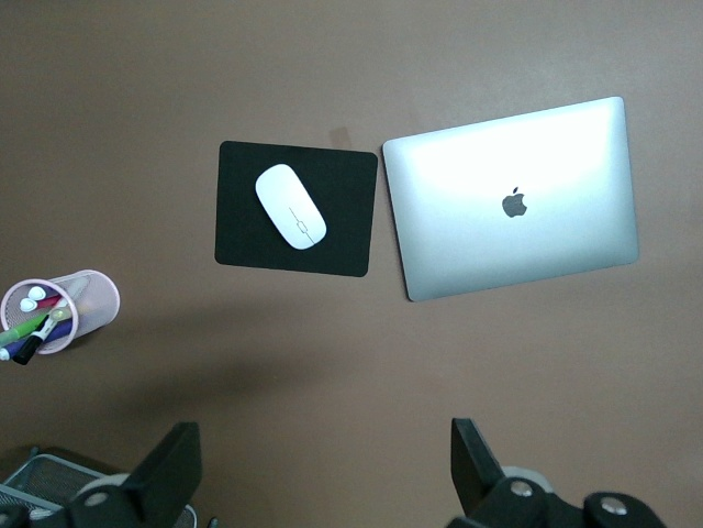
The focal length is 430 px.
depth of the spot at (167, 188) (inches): 22.0
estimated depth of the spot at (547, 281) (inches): 22.0
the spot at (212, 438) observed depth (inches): 24.0
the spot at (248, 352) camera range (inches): 23.2
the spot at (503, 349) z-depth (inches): 22.7
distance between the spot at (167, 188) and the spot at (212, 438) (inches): 14.0
